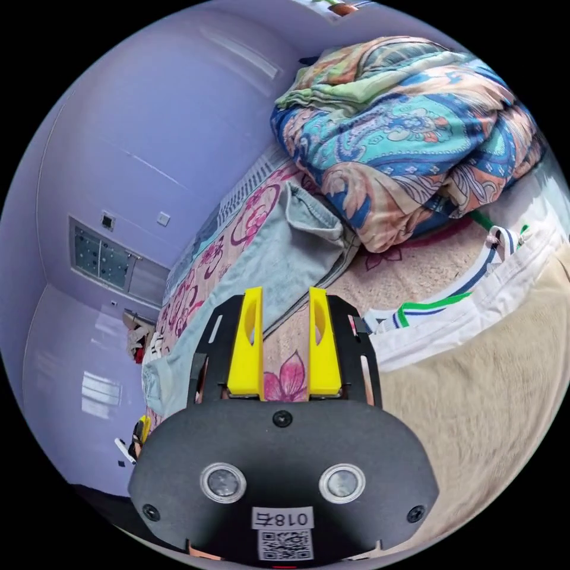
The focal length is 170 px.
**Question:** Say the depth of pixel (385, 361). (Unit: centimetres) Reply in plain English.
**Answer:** Along the camera's viewing axis, pixel (385, 361) is 11.0 cm out.

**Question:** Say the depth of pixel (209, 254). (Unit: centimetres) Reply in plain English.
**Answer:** Along the camera's viewing axis, pixel (209, 254) is 73.3 cm out.

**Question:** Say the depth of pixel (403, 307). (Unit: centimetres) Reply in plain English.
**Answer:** Along the camera's viewing axis, pixel (403, 307) is 14.4 cm out.

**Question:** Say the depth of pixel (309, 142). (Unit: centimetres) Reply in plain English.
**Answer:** Along the camera's viewing axis, pixel (309, 142) is 24.7 cm out.

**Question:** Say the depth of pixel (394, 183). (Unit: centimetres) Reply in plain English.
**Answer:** Along the camera's viewing axis, pixel (394, 183) is 12.1 cm out.

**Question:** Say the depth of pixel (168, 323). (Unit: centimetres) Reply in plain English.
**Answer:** Along the camera's viewing axis, pixel (168, 323) is 83.6 cm out.

